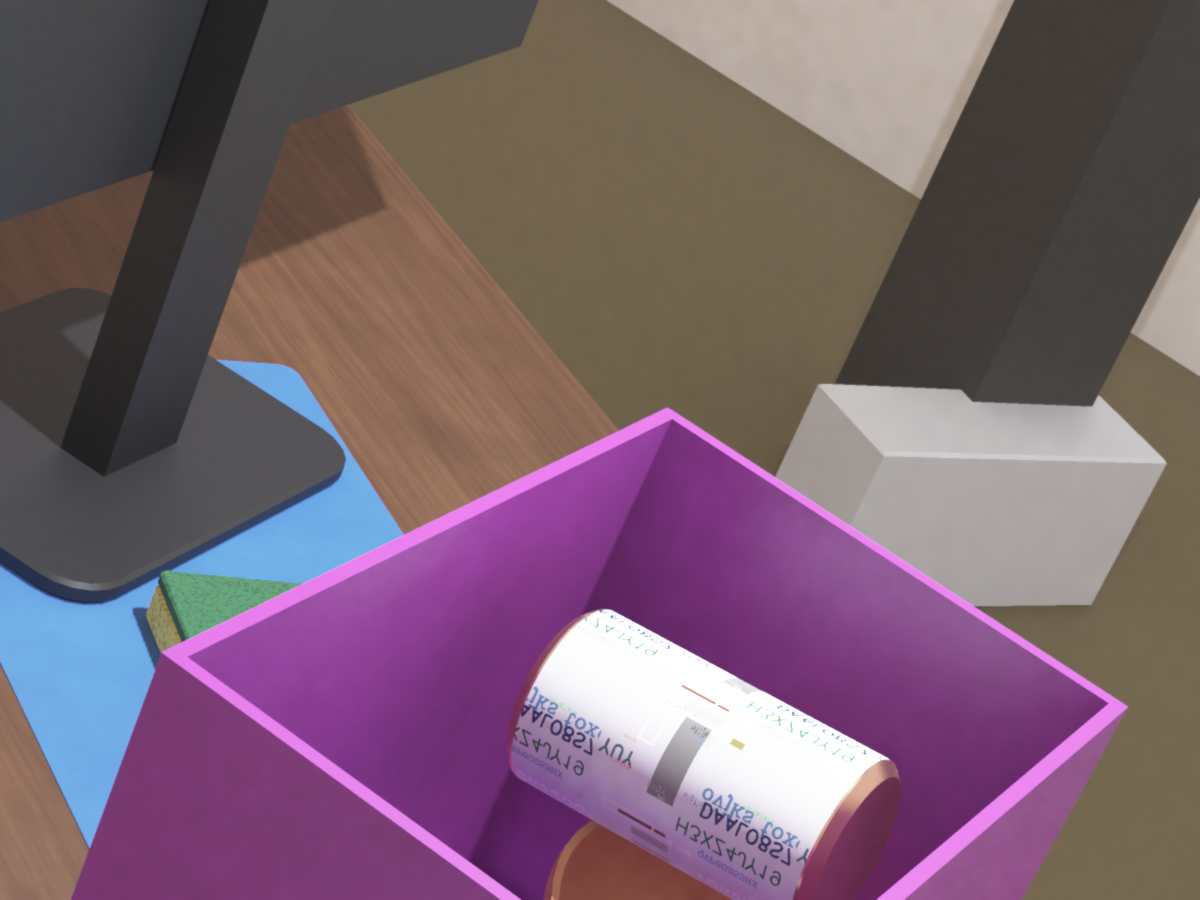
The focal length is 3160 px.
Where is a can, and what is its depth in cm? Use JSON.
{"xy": [700, 765], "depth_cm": 103.9}
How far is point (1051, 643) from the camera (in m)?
3.580
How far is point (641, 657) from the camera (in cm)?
106.5
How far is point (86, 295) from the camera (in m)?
1.514
